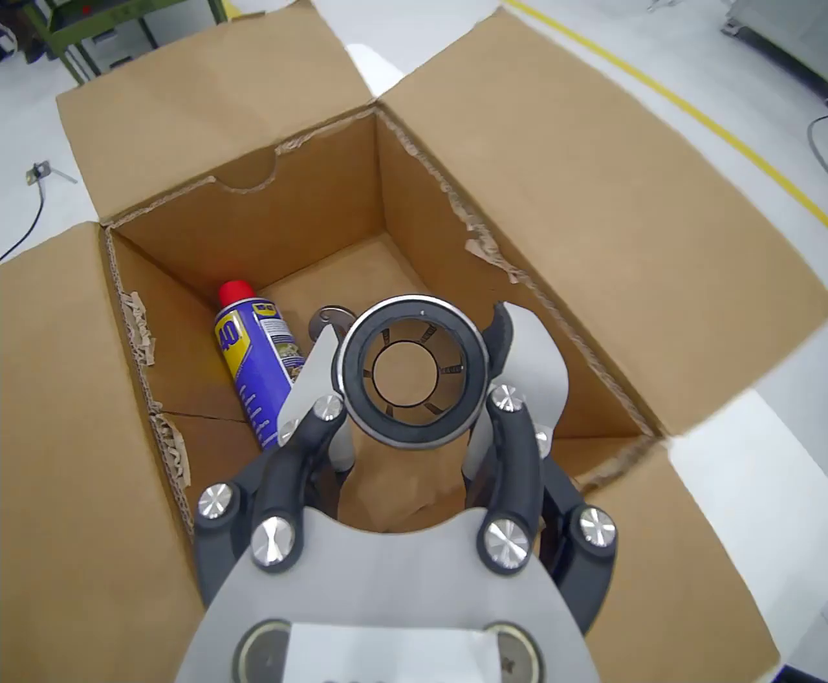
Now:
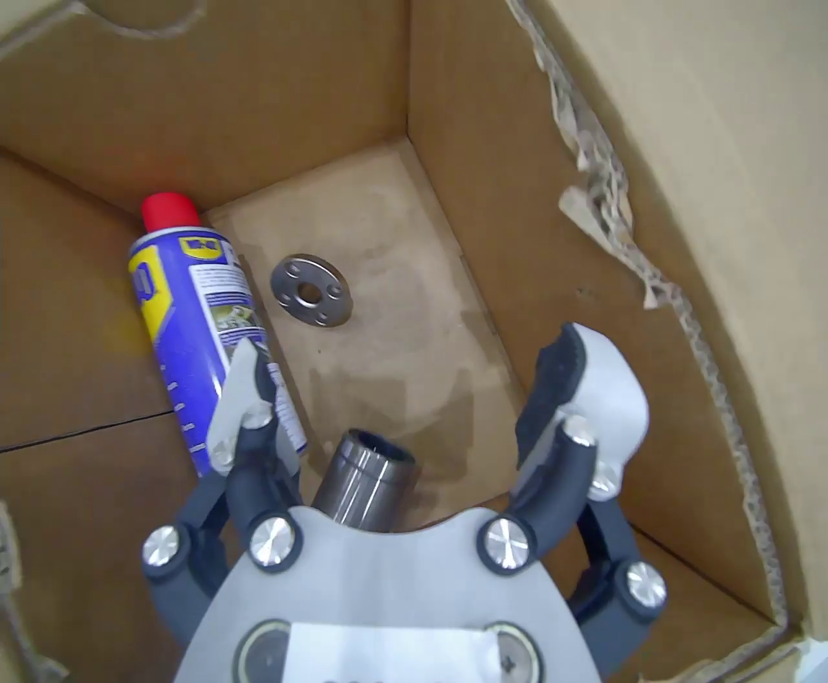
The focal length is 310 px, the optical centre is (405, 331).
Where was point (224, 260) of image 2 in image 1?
[278, 316]
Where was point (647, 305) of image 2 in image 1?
[512, 282]
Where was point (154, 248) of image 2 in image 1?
[235, 312]
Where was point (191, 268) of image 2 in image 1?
[261, 321]
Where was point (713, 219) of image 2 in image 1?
[525, 239]
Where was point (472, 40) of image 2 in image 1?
[415, 180]
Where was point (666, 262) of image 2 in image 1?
[515, 262]
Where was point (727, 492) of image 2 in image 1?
[580, 363]
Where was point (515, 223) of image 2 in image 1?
[455, 265]
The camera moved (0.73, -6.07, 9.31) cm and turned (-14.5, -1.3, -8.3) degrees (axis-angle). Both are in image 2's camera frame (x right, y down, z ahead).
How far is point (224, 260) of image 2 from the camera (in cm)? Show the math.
Same point in image 1: (278, 316)
Lens distortion: small
Without the rotation = (278, 316) rotated by (14.5, 1.3, 8.3) degrees = (289, 216)
Disparity in x = 289 - 224 = 65 px
Pixels from centre = 289 - 405 = -116 px
Depth = (focal length · move right - pixels from centre · move ahead) / disparity = (310 · 0.73 - (-116) · 9.31) / 65 = (226.3 - (-1079.96)) / 65 = 1306.26 / 65 = 20.1 cm
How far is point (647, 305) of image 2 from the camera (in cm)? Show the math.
Same point in image 1: (512, 282)
Lens distortion: too large to triangulate
Depth ≈ 9.0 cm
